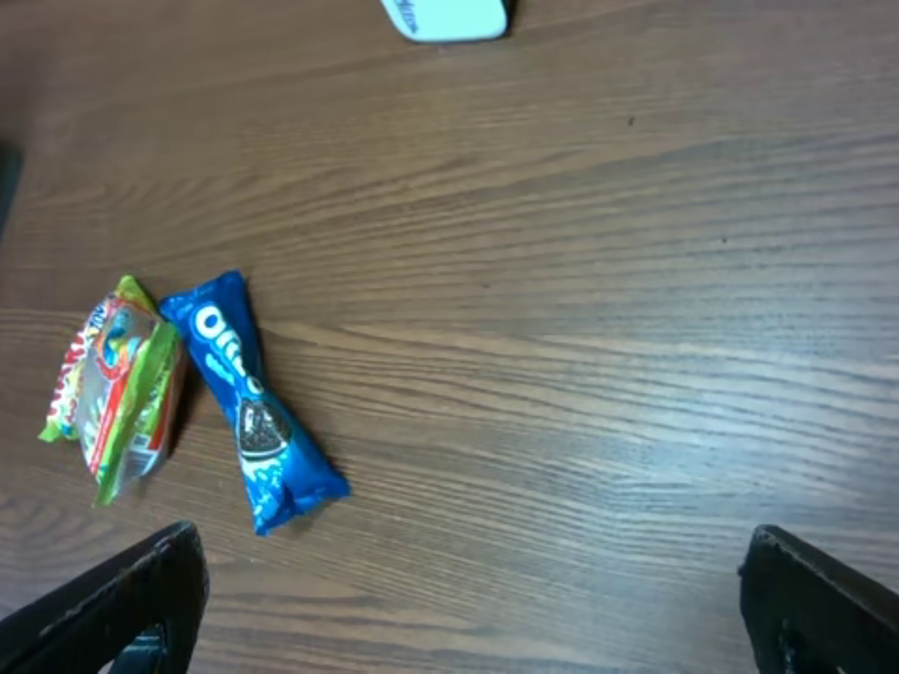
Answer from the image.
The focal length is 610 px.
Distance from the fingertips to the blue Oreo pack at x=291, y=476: 29.5 centimetres.
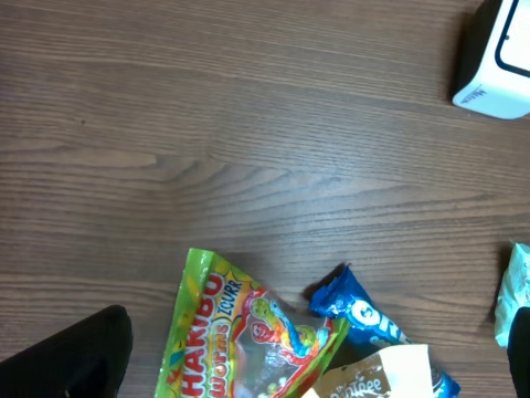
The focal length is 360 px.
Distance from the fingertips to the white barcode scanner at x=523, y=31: 38.2 centimetres.
